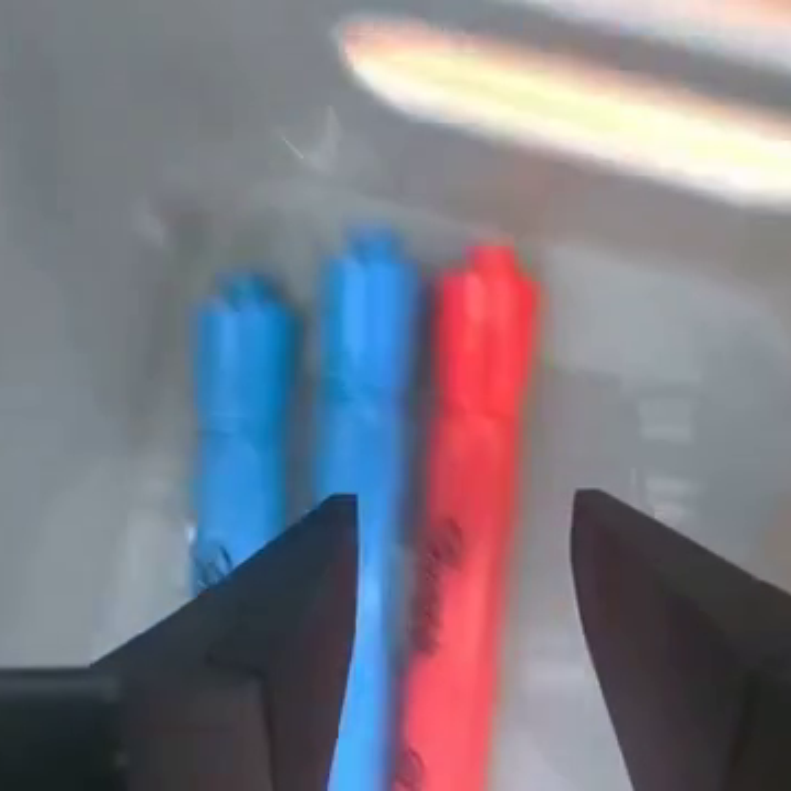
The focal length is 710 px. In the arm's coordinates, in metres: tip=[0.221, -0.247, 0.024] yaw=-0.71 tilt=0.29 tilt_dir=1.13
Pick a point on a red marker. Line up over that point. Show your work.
Red marker: at (471, 416)
Spot straight below the gripper: (469, 499)
Offset right in the picture ≈ 0.000 m
Offset up in the picture ≈ 0.014 m
Picture right, in the arm's axes = (cos(yaw), sin(yaw)) = (cos(-0.71), sin(-0.71)) = (0.758, -0.652)
Picture up, in the arm's axes = (-sin(yaw), cos(yaw)) = (0.652, 0.758)
Move = offset right × picture right + offset up × picture up = 0.000 × (0.758, -0.652) + 0.014 × (0.652, 0.758) = (0.009, 0.011) m
New position = tip + move = (0.221, -0.247) + (0.009, 0.011) = (0.230, -0.236) m
Distance to move = √(0.009² + 0.011²) = 0.014 m
Lined up before the move (within 0.02 m)? 0.014 < 0.02, so yes
